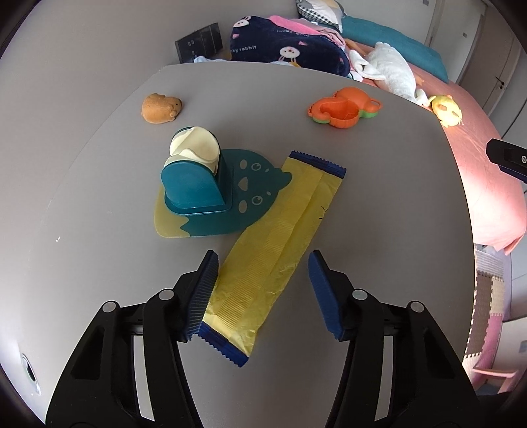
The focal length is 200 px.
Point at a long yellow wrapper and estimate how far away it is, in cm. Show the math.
Position in the image: (264, 257)
Endpoints: (239, 237), (295, 268)
Size in pixels = sqrt((295 - 239)^2 + (268 - 237)^2) = 64 px
Physical size: about 3.9 cm
Depth = focal length * physical size / size in pixels = 200 * 3.9 / 64 = 12.2 cm
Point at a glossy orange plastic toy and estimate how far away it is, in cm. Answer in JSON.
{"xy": [341, 110], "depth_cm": 17.1}
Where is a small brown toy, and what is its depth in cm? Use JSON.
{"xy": [160, 109], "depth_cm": 17.4}
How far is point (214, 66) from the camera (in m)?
0.255
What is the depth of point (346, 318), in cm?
6.4
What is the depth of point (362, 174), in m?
0.156
